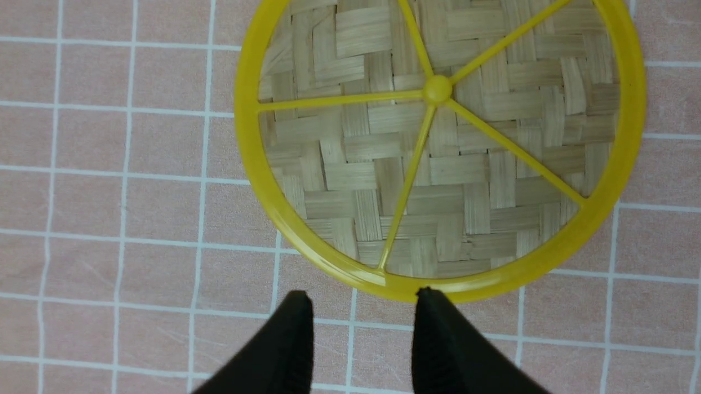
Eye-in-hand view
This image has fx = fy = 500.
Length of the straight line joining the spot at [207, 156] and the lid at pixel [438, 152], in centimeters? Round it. Approx. 13 centimeters.
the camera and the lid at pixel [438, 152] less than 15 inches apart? Yes.
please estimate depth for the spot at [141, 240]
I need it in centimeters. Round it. Approx. 30 centimeters.
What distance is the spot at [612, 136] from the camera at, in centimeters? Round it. Approx. 26 centimeters.
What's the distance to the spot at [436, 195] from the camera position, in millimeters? Approx. 272 millimeters.
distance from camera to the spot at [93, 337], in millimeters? Approx. 305 millimeters.
